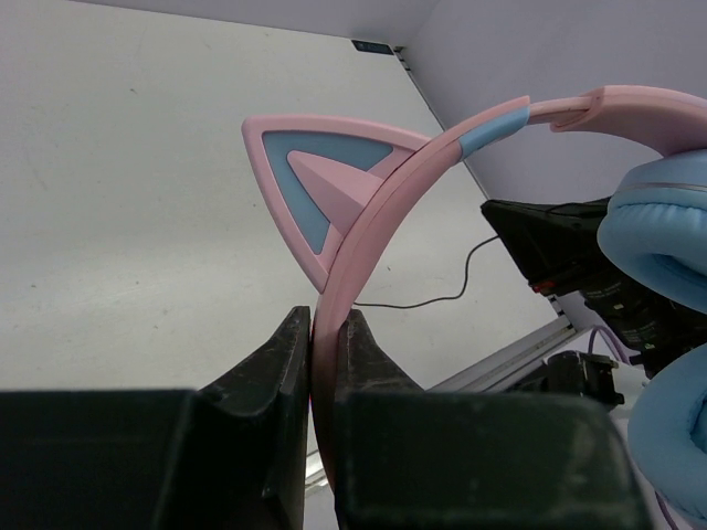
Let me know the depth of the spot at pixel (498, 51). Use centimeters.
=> 85.7
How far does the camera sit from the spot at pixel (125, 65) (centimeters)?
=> 60.5
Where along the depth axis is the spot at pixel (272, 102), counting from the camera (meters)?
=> 0.710
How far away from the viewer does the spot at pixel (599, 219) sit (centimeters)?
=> 35.8
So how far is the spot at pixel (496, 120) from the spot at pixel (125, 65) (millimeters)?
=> 647
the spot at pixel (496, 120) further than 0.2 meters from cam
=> no
